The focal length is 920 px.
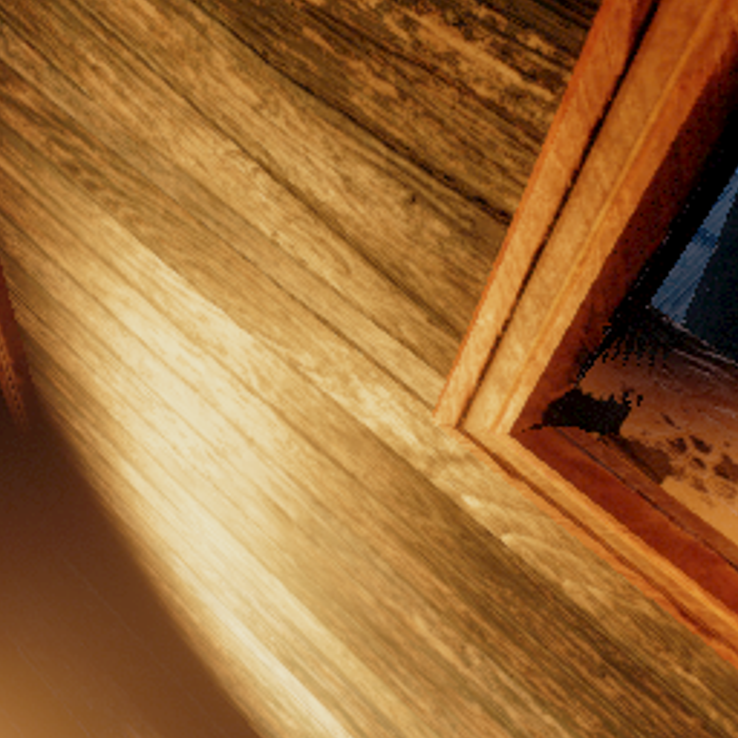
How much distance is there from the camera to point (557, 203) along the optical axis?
0.94 metres

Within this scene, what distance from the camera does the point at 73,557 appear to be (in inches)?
166

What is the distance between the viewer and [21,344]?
2936mm

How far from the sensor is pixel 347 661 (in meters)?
2.55

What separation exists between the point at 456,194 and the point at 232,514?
1540 mm

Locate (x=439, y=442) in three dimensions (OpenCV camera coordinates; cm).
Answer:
(11, 11, 155)

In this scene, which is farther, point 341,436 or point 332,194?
point 341,436

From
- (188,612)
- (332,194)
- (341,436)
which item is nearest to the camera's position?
(332,194)

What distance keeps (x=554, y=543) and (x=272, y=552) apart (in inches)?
43.7

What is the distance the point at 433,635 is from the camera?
2.04 metres

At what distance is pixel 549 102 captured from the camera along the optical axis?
3.22ft

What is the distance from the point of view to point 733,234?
9.27 m

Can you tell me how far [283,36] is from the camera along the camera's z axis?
1.18 metres

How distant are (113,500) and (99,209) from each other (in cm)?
168

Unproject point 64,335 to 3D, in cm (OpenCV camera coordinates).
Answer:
(-88, -10, 257)

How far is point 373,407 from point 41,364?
169 cm

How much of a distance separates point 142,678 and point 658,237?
3.62m

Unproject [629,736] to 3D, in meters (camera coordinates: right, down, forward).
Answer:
(0.44, 0.63, 1.72)

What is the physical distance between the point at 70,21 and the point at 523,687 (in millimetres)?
1510

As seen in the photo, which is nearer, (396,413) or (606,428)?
(606,428)

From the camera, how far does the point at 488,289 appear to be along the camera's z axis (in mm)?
1093

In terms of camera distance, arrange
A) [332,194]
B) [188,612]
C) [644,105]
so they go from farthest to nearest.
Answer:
[188,612] > [332,194] > [644,105]

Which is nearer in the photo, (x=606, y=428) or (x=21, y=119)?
(x=606, y=428)
